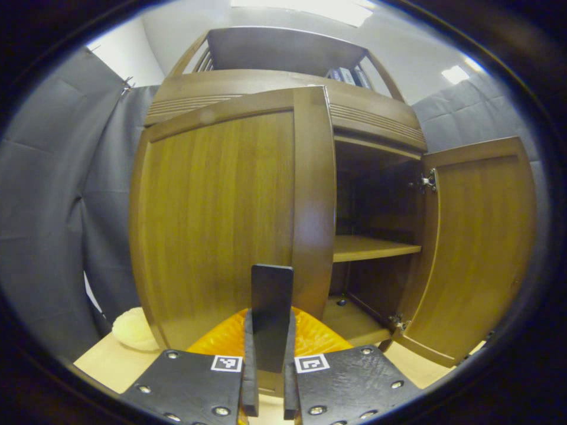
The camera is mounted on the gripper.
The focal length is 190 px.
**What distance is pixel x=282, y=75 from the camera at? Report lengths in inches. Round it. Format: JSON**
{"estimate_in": 12}

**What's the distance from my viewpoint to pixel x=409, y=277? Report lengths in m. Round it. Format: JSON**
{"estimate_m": 0.38}

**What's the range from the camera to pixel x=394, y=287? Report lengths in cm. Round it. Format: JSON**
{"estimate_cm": 43}

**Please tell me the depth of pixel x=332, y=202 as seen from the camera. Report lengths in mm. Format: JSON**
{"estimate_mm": 152}

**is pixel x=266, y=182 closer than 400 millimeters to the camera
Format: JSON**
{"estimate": true}

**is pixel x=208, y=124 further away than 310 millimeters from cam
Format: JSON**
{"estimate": false}

